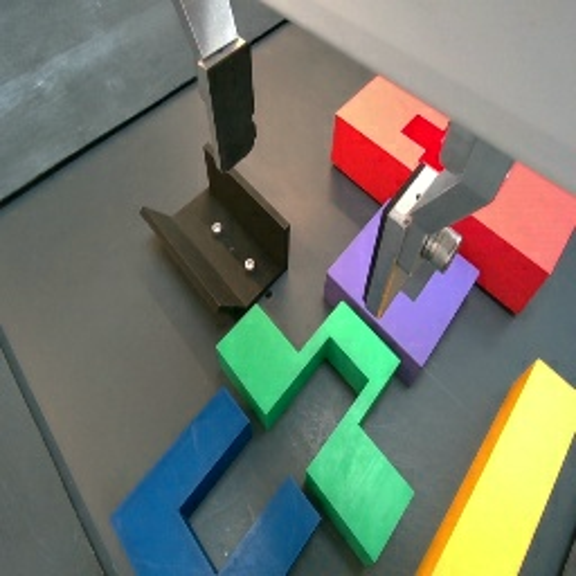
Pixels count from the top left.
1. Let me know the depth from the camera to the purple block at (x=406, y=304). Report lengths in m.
Approximately 0.300 meters.
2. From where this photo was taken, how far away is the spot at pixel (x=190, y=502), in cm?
It's about 24.1 centimeters away.
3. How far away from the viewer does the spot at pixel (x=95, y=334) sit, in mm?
The depth is 320 millimeters.
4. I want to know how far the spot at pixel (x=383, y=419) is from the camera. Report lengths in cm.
Around 28.8 centimeters.
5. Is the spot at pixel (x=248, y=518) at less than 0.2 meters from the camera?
No.
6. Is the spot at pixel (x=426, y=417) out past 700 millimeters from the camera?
No.
